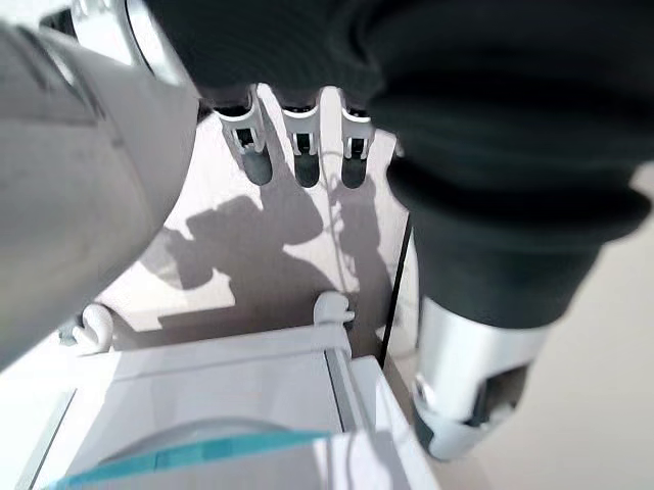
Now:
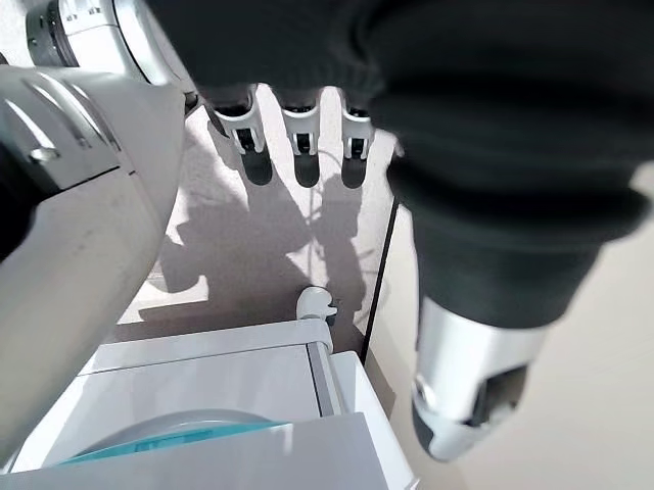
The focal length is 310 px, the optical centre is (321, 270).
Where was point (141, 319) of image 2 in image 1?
[160, 325]
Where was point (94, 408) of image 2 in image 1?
[117, 416]
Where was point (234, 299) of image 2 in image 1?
[251, 305]
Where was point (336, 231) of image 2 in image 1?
[351, 233]
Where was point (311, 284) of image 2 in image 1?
[327, 288]
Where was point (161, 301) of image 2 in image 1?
[180, 307]
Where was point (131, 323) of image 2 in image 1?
[151, 330]
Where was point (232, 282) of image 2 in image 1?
[248, 287]
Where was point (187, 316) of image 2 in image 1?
[205, 323]
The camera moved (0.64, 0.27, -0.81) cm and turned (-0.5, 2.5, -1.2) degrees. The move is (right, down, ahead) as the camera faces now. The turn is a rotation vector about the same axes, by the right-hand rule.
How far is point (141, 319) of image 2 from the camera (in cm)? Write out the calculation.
Match in image 1: (160, 325)
Lens distortion: small
Without the rotation = (160, 325) rotated by (0.5, -2.5, 1.2) degrees = (142, 320)
Shift in x = 142 − 141 = 1 px, too small to triangulate
Depth ≈ 84.3 cm
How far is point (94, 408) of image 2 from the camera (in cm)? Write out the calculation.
Match in image 1: (117, 416)
Lens distortion: small
Without the rotation = (117, 416) rotated by (0.5, -2.5, 1.2) degrees = (95, 413)
Shift in y = 413 − 408 = 5 px, too small to triangulate
Depth ≈ 56.2 cm
